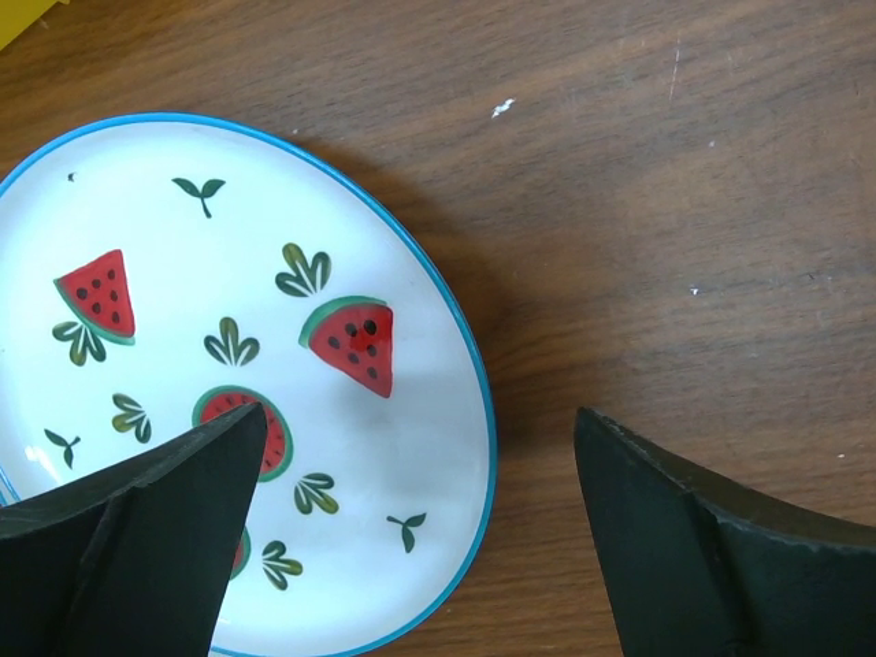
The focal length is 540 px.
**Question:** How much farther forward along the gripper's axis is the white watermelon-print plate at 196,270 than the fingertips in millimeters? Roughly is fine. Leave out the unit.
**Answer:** 59

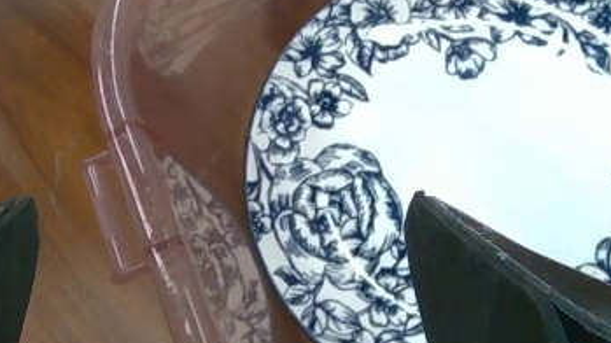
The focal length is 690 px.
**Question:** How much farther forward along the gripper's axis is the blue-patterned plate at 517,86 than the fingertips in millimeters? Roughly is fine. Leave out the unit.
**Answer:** 142

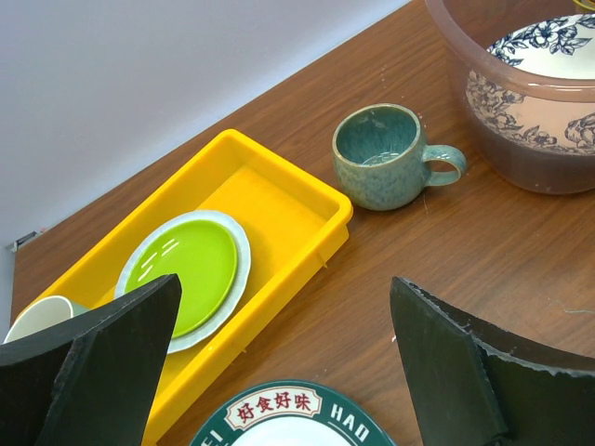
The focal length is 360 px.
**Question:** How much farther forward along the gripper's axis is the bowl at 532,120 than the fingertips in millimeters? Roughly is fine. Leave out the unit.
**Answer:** 175

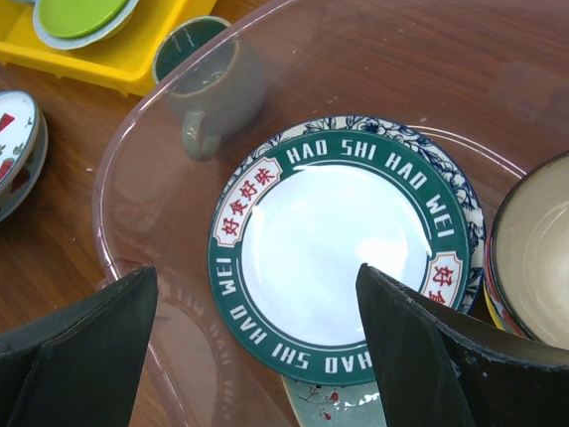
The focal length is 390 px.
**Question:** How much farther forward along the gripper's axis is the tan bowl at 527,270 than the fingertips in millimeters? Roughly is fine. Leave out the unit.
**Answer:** 40

